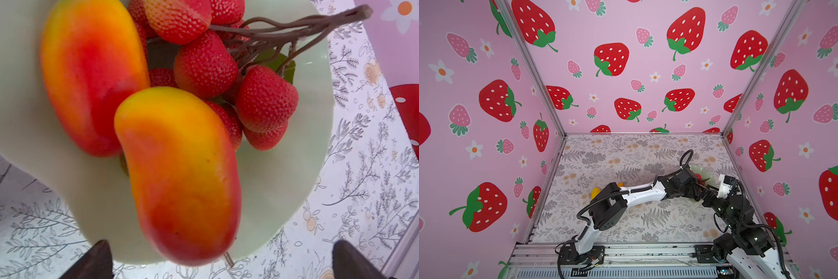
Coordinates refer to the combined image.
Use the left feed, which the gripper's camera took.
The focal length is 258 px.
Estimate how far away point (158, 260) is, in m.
0.13
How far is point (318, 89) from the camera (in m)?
0.20
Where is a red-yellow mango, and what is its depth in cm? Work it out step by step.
Pixel: (181, 176)
Endpoints: (131, 188), (236, 161)
Size in the image = √((236 - 131)² + (188 - 161)²) = 108 px
Physical size ≈ 4.6 cm
Distance from the camera = focal length · physical size / size in the image = 258 · 4.6 / 108 = 11.0 cm
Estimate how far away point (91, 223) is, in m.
0.12
